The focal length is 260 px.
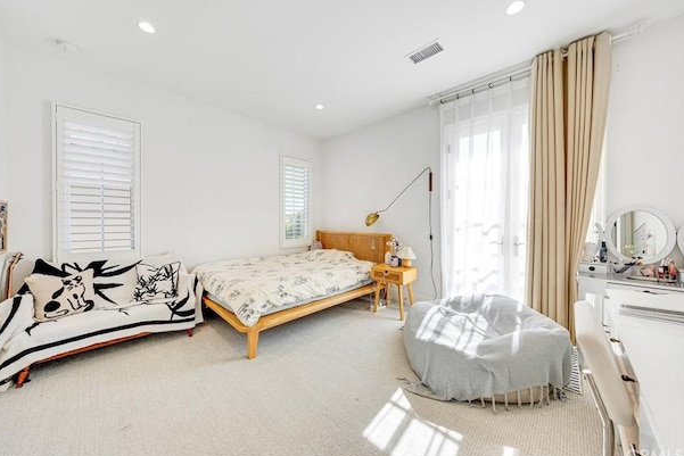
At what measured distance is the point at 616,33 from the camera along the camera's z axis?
84.0 inches

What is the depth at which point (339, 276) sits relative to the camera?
3134 mm

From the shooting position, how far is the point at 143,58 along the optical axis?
2.46m

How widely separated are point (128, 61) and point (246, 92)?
112 centimetres

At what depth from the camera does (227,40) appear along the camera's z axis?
219 centimetres

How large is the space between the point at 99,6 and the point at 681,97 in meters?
4.37

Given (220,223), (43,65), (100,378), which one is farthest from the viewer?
(220,223)

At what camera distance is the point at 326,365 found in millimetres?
2190

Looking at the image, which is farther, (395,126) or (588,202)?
(395,126)

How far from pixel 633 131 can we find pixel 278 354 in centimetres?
359

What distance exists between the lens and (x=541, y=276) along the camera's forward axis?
249 centimetres

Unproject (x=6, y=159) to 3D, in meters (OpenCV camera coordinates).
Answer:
(-2.94, -0.60, 2.25)

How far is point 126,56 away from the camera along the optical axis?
2.42 metres

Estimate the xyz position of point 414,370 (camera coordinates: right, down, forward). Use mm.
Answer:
(566, 1108, 2056)

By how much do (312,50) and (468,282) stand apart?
115 inches

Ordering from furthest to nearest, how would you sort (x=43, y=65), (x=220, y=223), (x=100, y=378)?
(x=220, y=223) > (x=43, y=65) > (x=100, y=378)

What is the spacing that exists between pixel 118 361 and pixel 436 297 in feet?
11.0

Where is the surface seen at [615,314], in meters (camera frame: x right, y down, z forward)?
(1.25, 0.40, 1.21)

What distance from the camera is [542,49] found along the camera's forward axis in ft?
7.68

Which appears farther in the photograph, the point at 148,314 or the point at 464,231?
the point at 464,231

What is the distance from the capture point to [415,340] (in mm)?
2077

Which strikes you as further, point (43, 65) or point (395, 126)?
point (395, 126)

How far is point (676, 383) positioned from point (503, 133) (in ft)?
8.57
